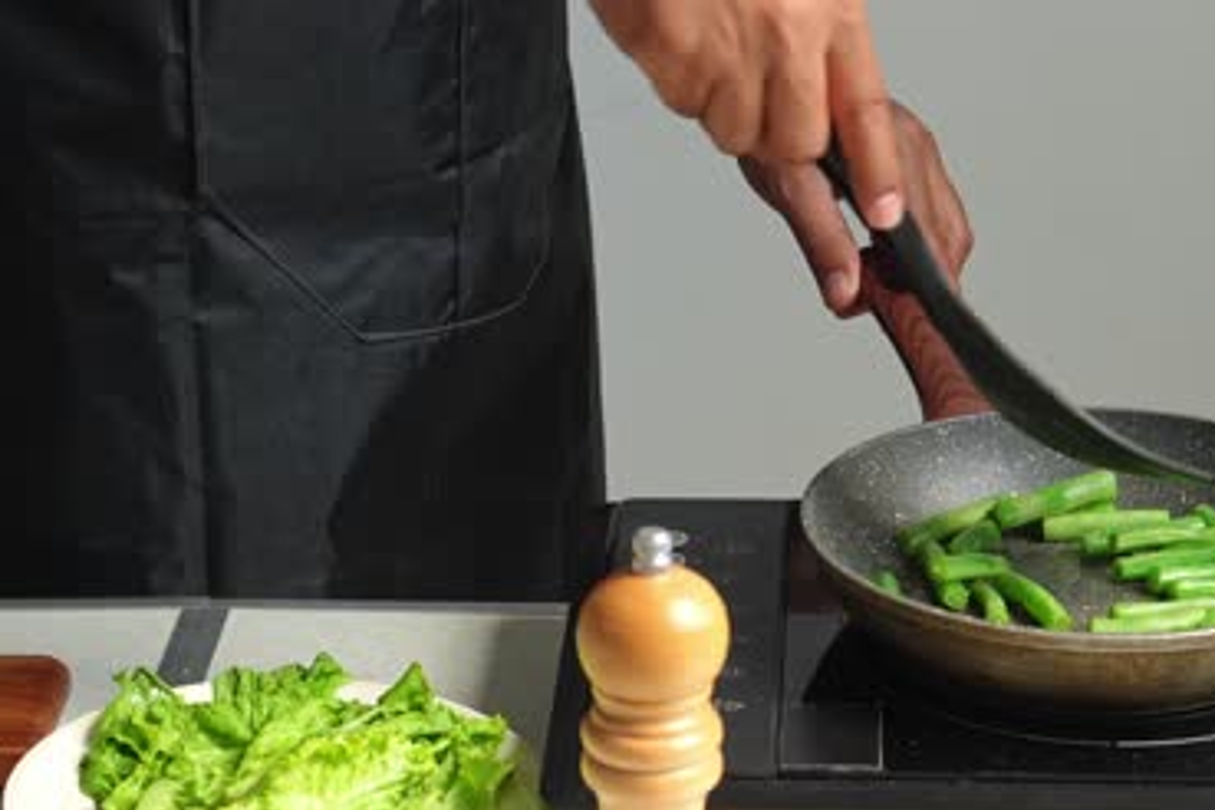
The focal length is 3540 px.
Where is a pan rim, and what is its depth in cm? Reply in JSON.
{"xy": [1114, 643], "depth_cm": 129.9}
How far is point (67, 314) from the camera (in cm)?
172.6
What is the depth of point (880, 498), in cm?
148.3
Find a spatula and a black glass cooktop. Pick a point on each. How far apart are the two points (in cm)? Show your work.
Spatula: pixel (999, 357), depth ≈ 137.9 cm
Black glass cooktop: pixel (1065, 765), depth ≈ 132.8 cm
Difference in the image plane ≈ 15.6 cm
Depth difference = 137.9 - 132.8 = 5.1 cm
Straight-line distance = √(difference in the image plane² + depth difference²) = √(15.6² + 5.1²) = 16.4 cm
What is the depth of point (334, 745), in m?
1.331
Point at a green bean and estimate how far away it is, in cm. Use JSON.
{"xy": [1213, 554], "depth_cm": 142.3}
